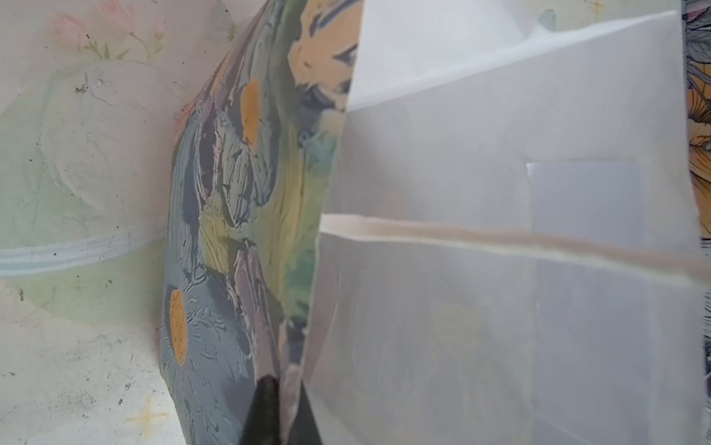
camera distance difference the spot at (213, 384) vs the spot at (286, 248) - 4.8 cm.
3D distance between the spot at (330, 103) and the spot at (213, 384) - 10.6 cm.
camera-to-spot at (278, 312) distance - 8.9 cm.
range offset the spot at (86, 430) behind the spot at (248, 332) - 16.9 cm.
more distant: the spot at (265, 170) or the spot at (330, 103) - The spot at (265, 170).
